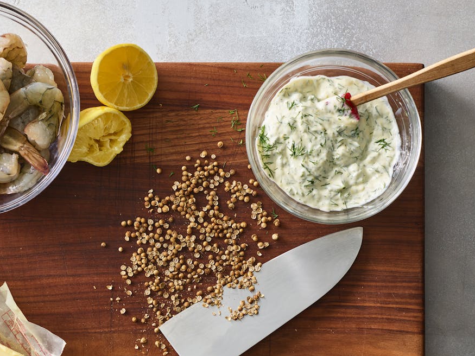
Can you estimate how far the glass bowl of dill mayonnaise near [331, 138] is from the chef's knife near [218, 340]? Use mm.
193 millimeters
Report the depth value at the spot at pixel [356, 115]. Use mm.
630 millimeters
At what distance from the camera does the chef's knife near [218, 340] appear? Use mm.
657 millimeters
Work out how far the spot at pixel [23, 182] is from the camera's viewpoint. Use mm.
625 millimeters
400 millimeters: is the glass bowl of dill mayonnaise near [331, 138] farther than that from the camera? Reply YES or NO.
YES
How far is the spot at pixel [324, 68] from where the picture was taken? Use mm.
662 millimeters
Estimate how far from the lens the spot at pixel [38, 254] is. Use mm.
672 millimeters
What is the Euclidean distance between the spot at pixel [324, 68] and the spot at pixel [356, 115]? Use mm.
59 millimeters
